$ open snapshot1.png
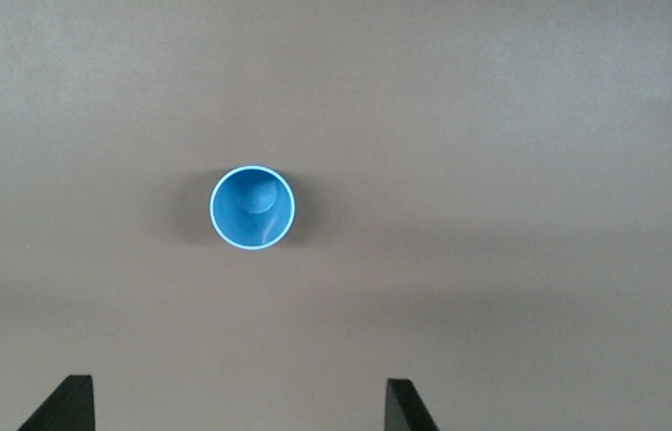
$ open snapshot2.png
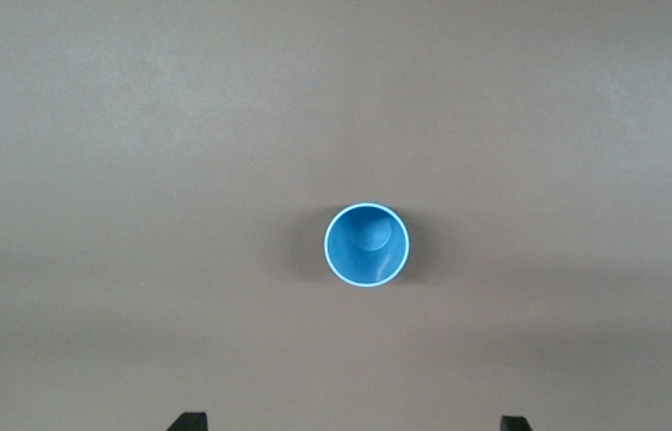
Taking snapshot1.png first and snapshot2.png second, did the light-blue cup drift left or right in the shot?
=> right
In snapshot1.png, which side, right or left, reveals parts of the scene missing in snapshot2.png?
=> right
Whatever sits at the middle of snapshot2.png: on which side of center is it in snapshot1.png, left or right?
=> left
